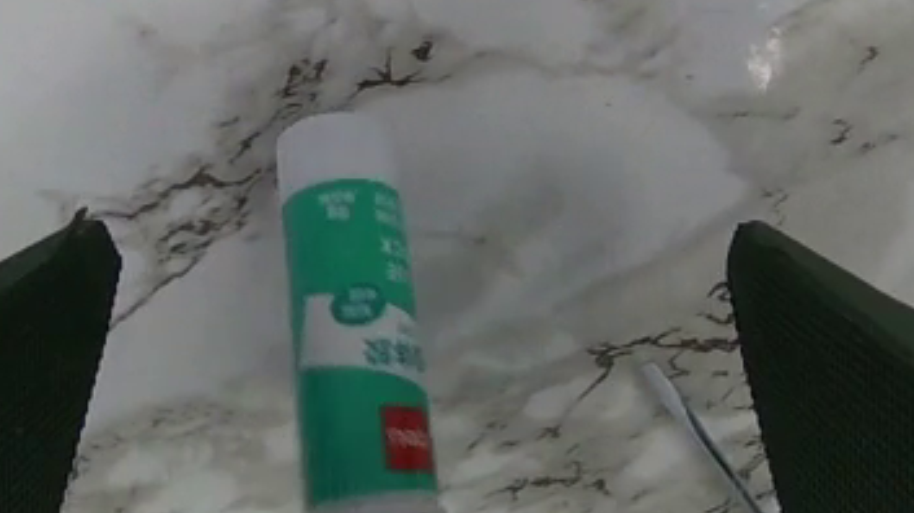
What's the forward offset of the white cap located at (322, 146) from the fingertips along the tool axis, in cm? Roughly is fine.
2
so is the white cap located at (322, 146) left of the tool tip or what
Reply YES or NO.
YES
